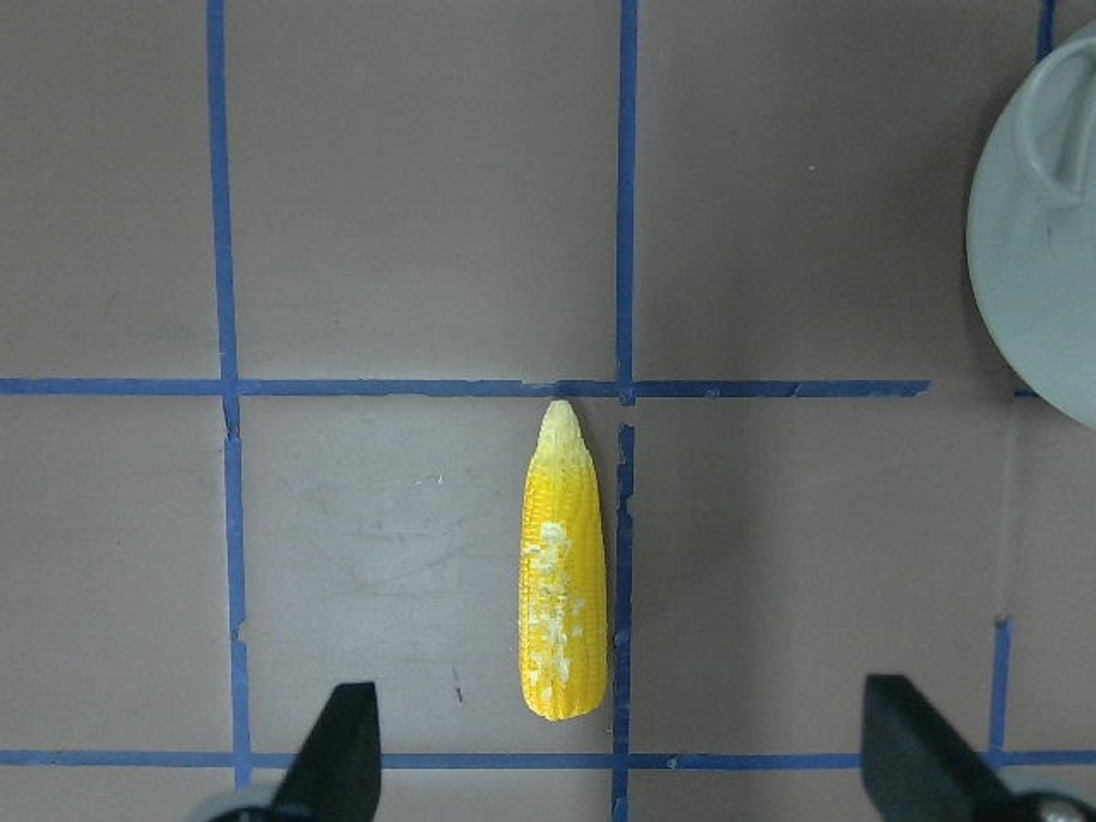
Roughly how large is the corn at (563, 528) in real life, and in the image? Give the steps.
Real span ≈ 18.2 cm
Opposite edges: (563, 401), (563, 718)
Span in pixels = 718 - 401 = 317 px
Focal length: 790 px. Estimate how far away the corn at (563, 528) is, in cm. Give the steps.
Depth = focal length · real span / span in pixels = 790 · 18.2 / 317 = 45.4 cm
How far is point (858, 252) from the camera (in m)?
0.47
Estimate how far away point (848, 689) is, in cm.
50.2
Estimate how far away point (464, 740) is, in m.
0.50
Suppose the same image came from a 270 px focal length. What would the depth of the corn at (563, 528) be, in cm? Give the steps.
Depth = focal length · real span / span in pixels = 270 · 18.2 / 317 = 15.5 cm
